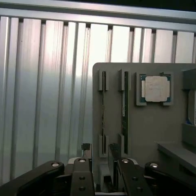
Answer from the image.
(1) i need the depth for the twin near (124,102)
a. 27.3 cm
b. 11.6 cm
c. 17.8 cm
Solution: a
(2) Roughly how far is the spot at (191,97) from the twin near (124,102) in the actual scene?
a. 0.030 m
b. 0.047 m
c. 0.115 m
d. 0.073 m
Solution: c
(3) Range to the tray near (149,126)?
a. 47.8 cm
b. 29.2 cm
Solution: b
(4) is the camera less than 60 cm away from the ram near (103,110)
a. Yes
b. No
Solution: a
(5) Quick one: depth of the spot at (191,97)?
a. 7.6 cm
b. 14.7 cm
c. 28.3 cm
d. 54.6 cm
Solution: c
